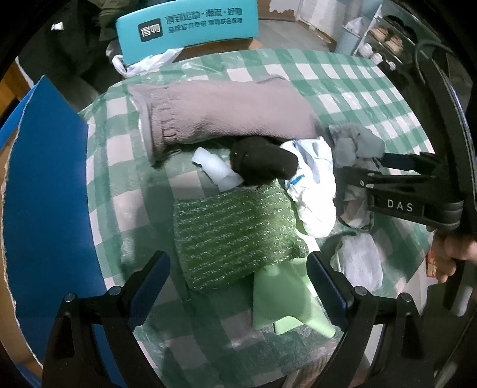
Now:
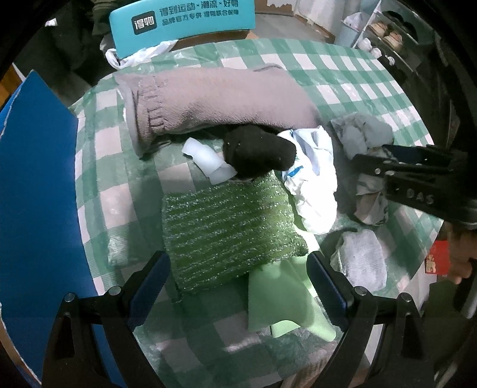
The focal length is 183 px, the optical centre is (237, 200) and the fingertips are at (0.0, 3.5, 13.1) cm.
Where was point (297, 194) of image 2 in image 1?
[299, 201]
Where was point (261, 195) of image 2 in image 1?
[266, 201]
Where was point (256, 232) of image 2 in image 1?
[261, 236]
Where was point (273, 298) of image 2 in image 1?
[276, 297]
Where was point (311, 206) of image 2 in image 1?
[312, 212]
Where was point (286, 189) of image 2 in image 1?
[289, 196]
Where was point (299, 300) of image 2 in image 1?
[300, 299]
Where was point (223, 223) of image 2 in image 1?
[231, 227]
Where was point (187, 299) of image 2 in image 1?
[195, 298]
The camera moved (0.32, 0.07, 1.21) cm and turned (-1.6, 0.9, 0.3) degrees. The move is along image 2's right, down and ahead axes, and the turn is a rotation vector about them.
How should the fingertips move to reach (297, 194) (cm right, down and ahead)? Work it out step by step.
In image 1: (299, 201)
Lens distortion: small
With the camera's turn undone = (299, 201) rotated by (1.6, -0.9, -0.3) degrees = (296, 196)
Disparity in y = 196 - 194 = 2 px, too small to triangulate
Estimated depth: about 14.0 cm
Right of the camera: about 4.8 cm
Down from the camera: about -0.5 cm
Offset = (right, down, depth) - fingertips = (4.8, -0.5, 14.0) - (0.0, 3.5, 13.1) = (4.8, -4.0, 0.9) cm
Between the fingers? no
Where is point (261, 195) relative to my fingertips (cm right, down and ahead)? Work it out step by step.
In image 1: (266, 201)
Lens distortion: small
With the camera's turn undone = (266, 201) rotated by (1.6, -0.9, -0.3) degrees = (263, 196)
Disparity in x = 263 - 261 = 2 px, too small to triangulate
Estimated depth: about 14.4 cm
Right of the camera = (x - centre x) * depth / focal length = (261 - 237) * 14.4 / 183 = 1.9 cm
Down from the camera = (y - centre y) * depth / focal length = (195 - 200) * 14.4 / 183 = -0.4 cm
Offset = (right, down, depth) - fingertips = (1.9, -0.4, 14.4) - (0.0, 3.5, 13.1) = (1.9, -3.9, 1.3) cm
Between the fingers? no
